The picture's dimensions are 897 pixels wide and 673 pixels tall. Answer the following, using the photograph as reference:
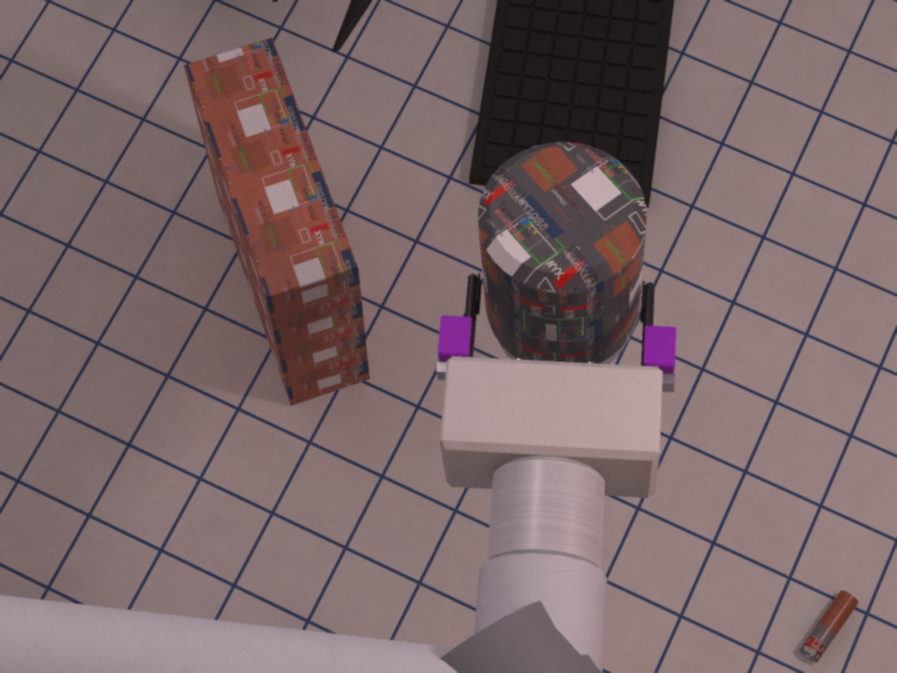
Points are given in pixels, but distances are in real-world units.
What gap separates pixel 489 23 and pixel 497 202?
1.812 ft

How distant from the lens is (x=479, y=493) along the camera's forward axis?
1317mm

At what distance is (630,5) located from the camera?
1429 mm

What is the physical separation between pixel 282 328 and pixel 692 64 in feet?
1.362

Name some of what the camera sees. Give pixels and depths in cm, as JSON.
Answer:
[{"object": "battery", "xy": [829, 626], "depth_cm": 127.2}]

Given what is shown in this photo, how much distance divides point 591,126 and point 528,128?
45 millimetres

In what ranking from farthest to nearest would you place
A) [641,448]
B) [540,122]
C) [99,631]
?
[540,122]
[641,448]
[99,631]

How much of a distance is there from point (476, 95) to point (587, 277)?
1.782ft

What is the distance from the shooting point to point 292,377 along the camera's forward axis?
128.6 centimetres

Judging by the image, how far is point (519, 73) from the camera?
140.9 centimetres

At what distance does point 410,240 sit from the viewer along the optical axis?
4.533 feet

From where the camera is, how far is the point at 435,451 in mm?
1327

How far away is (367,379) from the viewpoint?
4.404 ft

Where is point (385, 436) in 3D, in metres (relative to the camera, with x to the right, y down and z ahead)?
(-0.043, 0.069, 1.331)

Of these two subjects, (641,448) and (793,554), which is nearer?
(641,448)

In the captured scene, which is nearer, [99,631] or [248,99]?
[99,631]

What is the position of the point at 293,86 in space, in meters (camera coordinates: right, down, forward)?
(-0.114, -0.184, 1.424)

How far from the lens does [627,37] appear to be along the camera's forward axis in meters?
1.420
